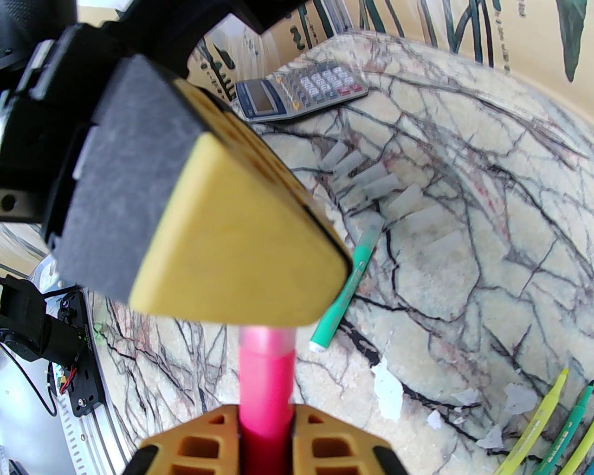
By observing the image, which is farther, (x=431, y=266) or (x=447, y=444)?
(x=431, y=266)

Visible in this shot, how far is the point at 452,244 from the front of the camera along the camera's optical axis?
23.7cm

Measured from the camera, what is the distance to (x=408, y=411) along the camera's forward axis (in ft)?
0.61

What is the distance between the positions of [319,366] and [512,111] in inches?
14.98

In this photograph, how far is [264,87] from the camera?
44.1cm

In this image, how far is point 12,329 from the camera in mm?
244

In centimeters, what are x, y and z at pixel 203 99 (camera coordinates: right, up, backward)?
(-1.5, 3.4, -6.8)

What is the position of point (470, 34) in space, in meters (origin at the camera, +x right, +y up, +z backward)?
(0.334, 0.338, -0.327)

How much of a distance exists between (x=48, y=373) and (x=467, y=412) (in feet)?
1.78

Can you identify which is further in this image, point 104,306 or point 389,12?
point 389,12

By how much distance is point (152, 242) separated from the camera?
0.05 metres

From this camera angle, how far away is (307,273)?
0.198ft

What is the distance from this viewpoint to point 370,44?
46.2 centimetres

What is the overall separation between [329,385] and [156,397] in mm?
180

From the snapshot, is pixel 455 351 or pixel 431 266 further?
pixel 431 266

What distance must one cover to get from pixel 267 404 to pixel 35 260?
716mm

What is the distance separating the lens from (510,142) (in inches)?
9.93

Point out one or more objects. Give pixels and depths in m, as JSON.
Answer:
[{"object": "pink pen", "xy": [266, 394], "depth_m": 0.072}]
